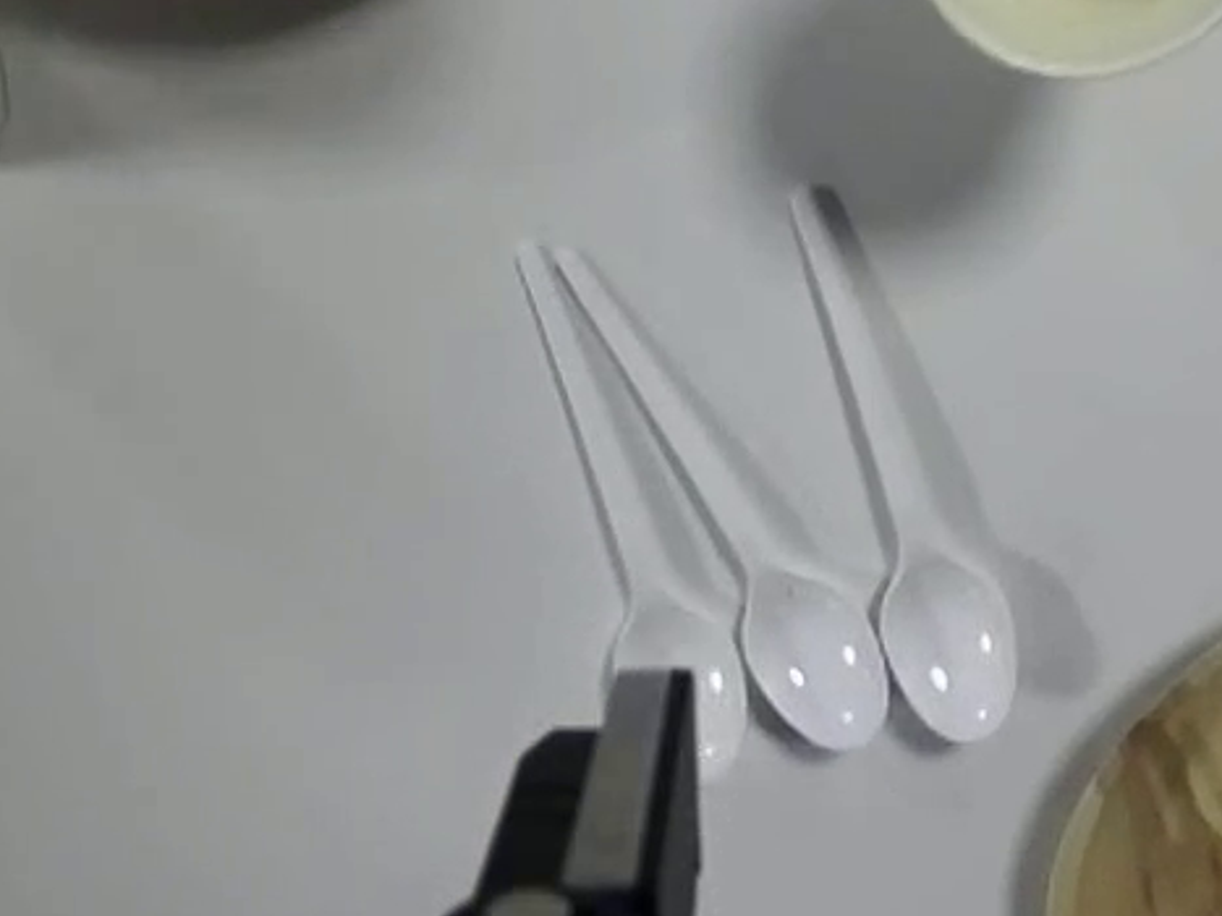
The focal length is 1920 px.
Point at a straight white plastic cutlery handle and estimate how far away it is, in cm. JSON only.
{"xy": [736, 514], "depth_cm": 52.7}
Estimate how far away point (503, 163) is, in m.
0.490
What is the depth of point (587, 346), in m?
0.510
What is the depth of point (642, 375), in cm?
51.1
